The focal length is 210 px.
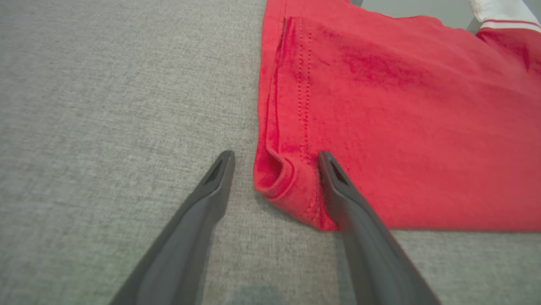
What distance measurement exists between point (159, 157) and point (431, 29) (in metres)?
0.273

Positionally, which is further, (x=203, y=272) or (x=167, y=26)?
(x=167, y=26)

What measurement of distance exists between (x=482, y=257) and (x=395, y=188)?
0.047m

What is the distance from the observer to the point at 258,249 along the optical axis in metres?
0.077

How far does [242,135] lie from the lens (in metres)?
0.100

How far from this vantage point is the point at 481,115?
0.443 feet

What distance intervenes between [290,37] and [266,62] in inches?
0.80

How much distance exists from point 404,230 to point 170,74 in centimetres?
14.1

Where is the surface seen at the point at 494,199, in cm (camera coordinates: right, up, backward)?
(11.7, -2.5, -10.3)

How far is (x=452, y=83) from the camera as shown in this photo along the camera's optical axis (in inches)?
5.53

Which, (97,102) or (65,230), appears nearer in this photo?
(65,230)

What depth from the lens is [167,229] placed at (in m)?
0.064

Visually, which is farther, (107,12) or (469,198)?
(107,12)

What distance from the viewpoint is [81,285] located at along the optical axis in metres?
0.063

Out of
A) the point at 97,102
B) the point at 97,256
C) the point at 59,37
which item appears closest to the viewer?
the point at 97,256

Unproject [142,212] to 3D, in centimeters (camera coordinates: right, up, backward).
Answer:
(-4.7, -2.2, -7.6)

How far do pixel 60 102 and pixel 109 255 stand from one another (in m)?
0.079

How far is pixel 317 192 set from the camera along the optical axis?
0.090 m

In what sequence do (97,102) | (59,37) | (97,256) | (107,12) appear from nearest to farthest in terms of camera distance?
(97,256), (97,102), (59,37), (107,12)

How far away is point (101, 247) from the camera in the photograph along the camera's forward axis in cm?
6.9

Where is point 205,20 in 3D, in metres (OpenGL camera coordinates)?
(-0.048, 0.100, -0.152)

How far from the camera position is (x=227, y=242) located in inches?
3.00

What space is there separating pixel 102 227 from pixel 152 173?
0.082 ft
